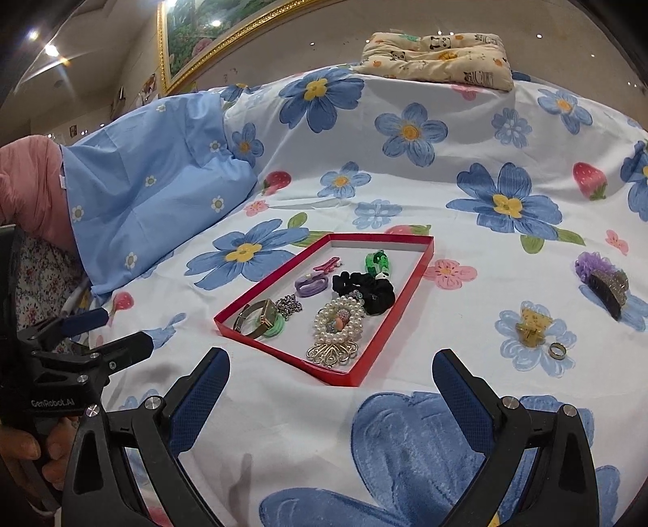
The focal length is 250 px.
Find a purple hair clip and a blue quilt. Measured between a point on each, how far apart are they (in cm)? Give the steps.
Purple hair clip: pixel (309, 284), depth ~ 37.1 cm
Blue quilt: pixel (154, 178), depth ~ 66.6 cm
Offset in the image plane ~ 68.6 cm
Depth offset = 66.6 - 37.1 = 29.5 cm
Total distance = sqrt(offset in the image plane**2 + depth offset**2) = sqrt(68.6**2 + 29.5**2) = 74.7 cm
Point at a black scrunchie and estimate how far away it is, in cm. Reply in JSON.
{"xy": [379, 297], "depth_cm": 29.5}
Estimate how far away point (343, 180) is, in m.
0.639
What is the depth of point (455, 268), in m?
0.334
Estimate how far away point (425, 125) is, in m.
0.505
